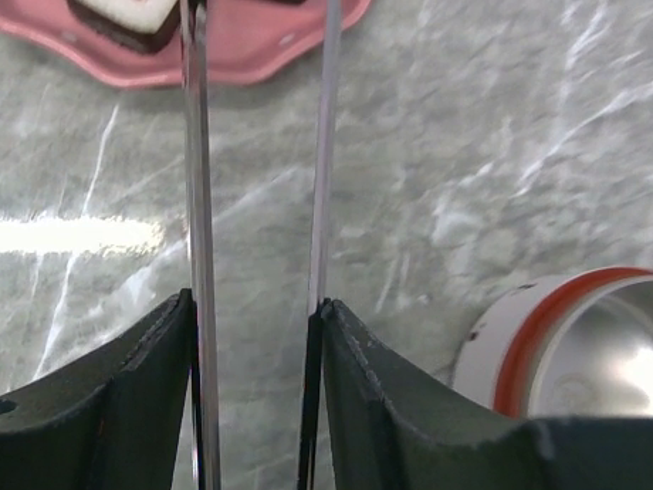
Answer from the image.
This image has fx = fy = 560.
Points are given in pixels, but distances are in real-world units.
Now find how far the spot at [71, 175] is from the spot at [98, 335].
Answer:
About 64 millimetres.
Estimate depth: the spot at [362, 191].
Answer:
243 millimetres.
From the camera, how far is the spot at [114, 166]?
Answer:
Its depth is about 217 millimetres.
How far is the spot at [314, 112] from where the picture was taken?
Answer:
Roughly 241 millimetres.
